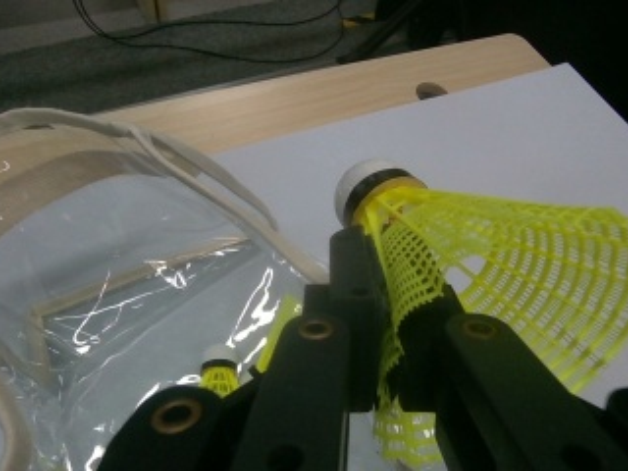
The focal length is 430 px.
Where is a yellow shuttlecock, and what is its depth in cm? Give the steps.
Location: (220, 377)
Opposite edges: (201, 369), (236, 369)
Size in the image = 236 − 201 = 35 px
Real size ≈ 2.5 cm
Depth = focal length × real size ÷ size in the image = 430 × 2.5 ÷ 35 = 30.7 cm
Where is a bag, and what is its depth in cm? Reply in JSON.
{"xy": [110, 261], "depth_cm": 35.2}
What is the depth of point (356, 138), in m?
0.481
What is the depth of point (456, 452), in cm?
6.9
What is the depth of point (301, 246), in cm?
40.1
